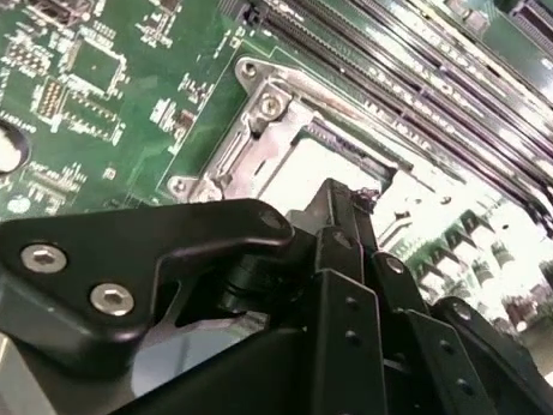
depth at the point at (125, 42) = 17 centimetres
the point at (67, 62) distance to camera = 17 centimetres
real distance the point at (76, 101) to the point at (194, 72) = 5 centimetres
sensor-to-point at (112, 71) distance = 17 centimetres
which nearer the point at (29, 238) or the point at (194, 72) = the point at (29, 238)
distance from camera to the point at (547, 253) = 21 centimetres
